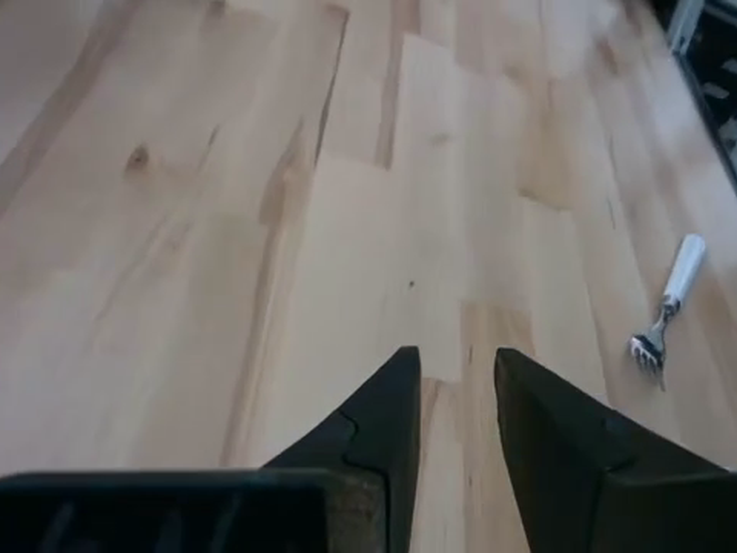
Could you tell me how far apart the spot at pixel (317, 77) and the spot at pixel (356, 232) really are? approximately 12.2 centimeters
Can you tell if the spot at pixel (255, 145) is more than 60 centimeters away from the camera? no
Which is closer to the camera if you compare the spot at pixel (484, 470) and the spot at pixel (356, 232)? the spot at pixel (484, 470)
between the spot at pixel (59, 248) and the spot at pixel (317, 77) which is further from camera the spot at pixel (317, 77)
